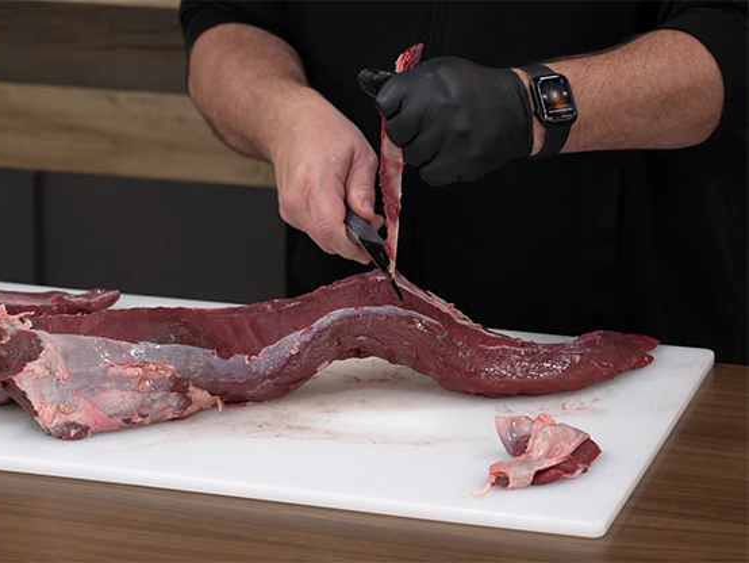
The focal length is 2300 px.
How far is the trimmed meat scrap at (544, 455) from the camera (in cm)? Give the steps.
Edge pixels: (488, 470), (600, 449)
Actual span ~ 8.0 cm
Span in pixels = sqrt((600 - 488)**2 + (470 - 449)**2) = 114 px
Distance from the camera = focal length * actual span / span in pixels = 2300 * 8.0 / 114 = 161.4 cm
